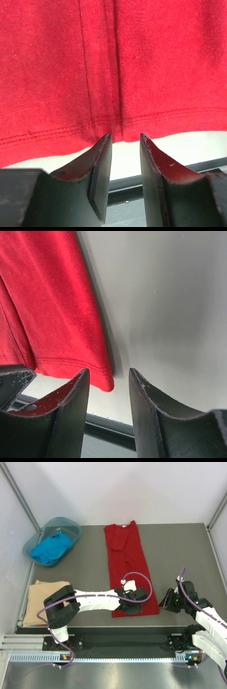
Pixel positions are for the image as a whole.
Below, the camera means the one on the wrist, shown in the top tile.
What about the red t-shirt at pixel x=159, y=61, within 3 centimetres of the jaw tips?
A: No
B: Yes
A
